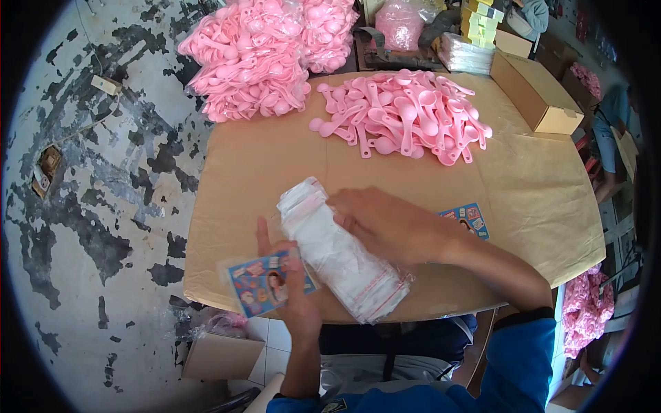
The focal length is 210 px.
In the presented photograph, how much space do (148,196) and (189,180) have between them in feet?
0.855

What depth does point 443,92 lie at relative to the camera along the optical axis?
1.232ft

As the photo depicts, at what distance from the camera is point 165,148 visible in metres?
0.759

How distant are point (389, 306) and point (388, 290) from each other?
2.4 centimetres

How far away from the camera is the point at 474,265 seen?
175 mm

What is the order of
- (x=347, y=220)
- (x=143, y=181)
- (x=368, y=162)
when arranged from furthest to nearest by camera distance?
(x=143, y=181) → (x=368, y=162) → (x=347, y=220)

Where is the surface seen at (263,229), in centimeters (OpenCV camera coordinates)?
(-8.3, 3.5, 26.8)

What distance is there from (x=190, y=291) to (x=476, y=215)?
0.557 meters

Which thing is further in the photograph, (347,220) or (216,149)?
(216,149)

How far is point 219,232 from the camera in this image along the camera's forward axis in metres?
0.406

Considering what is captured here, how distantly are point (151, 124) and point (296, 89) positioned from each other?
72.8 cm

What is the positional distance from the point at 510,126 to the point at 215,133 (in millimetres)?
794

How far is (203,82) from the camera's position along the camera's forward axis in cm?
41.1

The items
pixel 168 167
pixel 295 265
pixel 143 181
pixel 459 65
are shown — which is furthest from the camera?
pixel 168 167

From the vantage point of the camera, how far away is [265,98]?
1.461 ft

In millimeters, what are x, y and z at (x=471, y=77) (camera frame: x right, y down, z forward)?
(420, -361, 421)

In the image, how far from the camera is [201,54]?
1.147 ft

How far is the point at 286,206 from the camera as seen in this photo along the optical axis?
0.378 meters

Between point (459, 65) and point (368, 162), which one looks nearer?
point (368, 162)

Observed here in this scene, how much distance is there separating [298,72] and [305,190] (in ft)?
0.995

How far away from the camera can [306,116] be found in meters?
0.477

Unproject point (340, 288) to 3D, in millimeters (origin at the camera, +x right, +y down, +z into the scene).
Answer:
(20, 122, 284)
